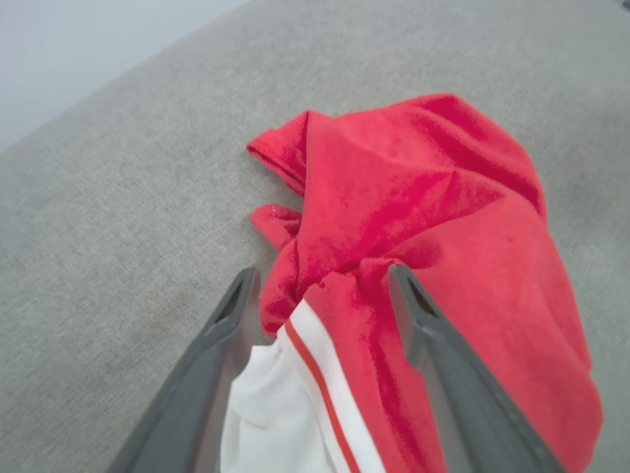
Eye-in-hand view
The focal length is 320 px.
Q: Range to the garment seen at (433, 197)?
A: 0.160 metres or so.
